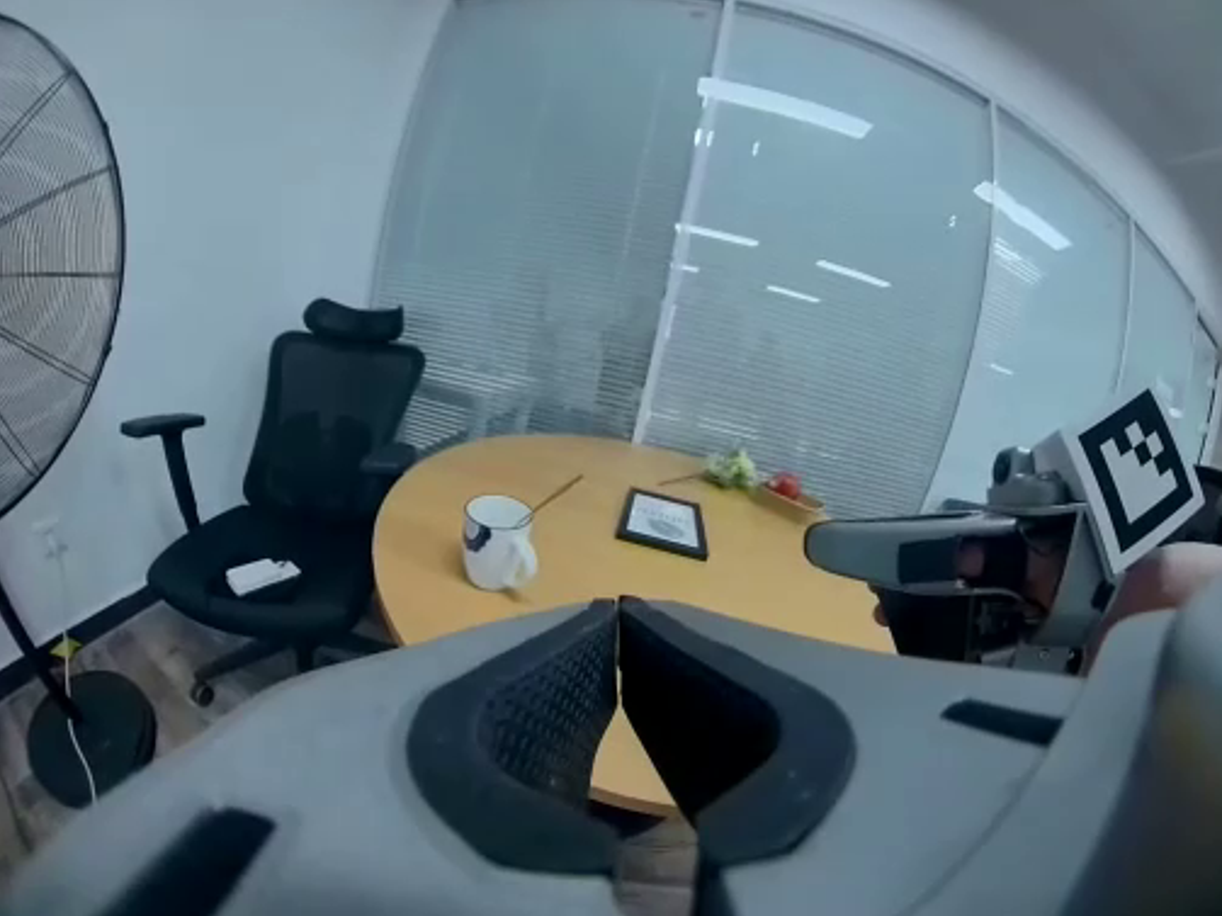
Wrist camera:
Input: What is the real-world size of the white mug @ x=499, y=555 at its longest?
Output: 10.6 cm
